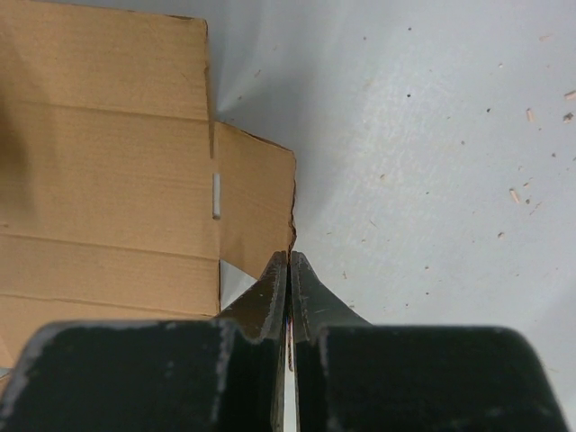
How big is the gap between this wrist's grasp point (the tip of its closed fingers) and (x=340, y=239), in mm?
75

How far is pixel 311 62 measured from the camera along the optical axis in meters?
0.168

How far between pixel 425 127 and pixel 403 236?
0.216ft

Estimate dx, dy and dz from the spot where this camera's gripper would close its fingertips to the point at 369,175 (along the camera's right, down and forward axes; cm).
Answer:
(4.3, -4.3, 4.6)

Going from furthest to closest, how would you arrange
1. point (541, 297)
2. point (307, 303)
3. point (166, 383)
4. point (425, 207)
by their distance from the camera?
point (541, 297) → point (425, 207) → point (307, 303) → point (166, 383)

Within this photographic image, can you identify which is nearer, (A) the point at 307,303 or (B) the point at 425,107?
(A) the point at 307,303

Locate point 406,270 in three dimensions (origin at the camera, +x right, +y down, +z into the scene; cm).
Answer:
(7.1, 3.0, 22.5)

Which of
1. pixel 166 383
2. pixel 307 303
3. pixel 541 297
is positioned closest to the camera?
pixel 166 383

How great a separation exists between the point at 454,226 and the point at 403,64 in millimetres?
97

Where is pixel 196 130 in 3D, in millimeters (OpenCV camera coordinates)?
(-53, -50, 192)

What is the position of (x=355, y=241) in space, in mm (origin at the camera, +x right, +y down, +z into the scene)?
(38, 12, 217)

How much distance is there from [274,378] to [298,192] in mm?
155

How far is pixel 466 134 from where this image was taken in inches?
7.10

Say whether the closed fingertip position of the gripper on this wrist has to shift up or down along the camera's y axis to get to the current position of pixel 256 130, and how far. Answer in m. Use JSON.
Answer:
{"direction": "up", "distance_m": 0.065}

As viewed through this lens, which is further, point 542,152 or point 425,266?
point 425,266

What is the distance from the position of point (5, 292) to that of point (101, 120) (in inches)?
5.86

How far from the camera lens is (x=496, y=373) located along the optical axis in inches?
1.26

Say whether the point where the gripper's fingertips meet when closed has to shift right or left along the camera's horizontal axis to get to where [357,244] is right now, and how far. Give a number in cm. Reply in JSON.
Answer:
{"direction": "right", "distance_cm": 4.0}

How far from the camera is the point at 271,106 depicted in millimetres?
180

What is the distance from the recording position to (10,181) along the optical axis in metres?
0.206

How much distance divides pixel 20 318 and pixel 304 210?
0.221 m

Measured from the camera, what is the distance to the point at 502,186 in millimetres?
193

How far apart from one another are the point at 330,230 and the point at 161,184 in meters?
0.103

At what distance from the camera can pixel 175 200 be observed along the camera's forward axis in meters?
0.210

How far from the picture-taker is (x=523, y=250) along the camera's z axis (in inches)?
8.38

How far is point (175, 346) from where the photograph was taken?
34 millimetres
